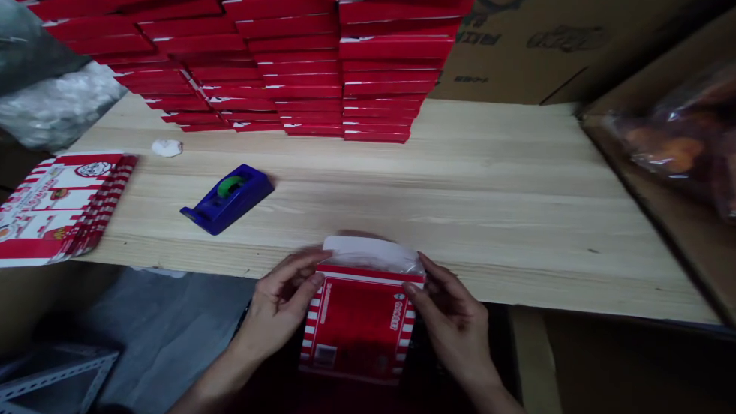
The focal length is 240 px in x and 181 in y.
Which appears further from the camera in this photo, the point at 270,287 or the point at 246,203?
the point at 246,203

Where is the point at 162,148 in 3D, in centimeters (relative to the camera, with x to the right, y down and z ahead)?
(-43.8, -16.5, 41.5)

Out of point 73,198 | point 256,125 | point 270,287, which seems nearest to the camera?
point 270,287

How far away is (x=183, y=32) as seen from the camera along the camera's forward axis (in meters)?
0.24

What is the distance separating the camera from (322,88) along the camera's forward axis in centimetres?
35.8

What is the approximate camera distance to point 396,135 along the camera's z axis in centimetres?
47.6

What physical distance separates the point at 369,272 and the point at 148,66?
0.54 m

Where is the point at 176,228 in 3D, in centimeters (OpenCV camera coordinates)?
(-33.6, 5.5, 36.7)

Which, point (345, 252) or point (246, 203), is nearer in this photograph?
point (345, 252)

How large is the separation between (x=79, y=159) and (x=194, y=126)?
0.23 metres

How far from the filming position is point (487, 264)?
1.342 feet

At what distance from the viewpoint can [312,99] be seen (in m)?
0.39

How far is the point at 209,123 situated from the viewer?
45.2cm

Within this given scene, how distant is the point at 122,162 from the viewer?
37.1 centimetres

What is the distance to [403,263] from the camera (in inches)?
12.67

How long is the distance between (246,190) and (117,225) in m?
0.27

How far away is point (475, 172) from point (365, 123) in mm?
247

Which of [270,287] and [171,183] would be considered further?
[171,183]

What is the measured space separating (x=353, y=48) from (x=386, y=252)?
1.110ft

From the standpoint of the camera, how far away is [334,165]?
0.47 meters

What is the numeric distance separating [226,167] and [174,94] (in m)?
0.20

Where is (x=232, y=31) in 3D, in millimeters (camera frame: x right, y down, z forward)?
(-169, -300, 245)

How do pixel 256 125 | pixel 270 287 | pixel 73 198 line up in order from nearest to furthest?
pixel 270 287 → pixel 73 198 → pixel 256 125
